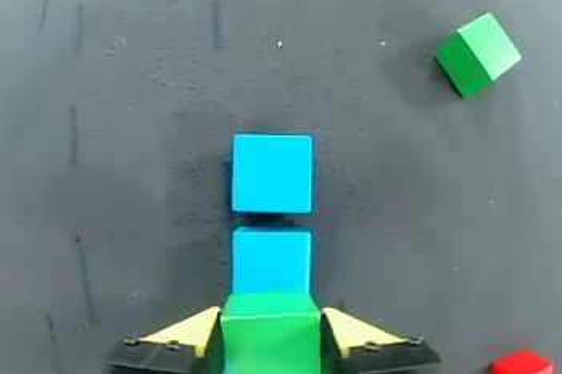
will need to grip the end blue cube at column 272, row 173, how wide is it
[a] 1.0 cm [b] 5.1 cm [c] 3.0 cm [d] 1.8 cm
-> [c] 3.0 cm
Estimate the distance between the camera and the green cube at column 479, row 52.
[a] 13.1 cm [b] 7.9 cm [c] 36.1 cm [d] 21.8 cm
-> [a] 13.1 cm
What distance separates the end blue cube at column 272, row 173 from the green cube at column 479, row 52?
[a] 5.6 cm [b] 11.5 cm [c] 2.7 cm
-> [b] 11.5 cm
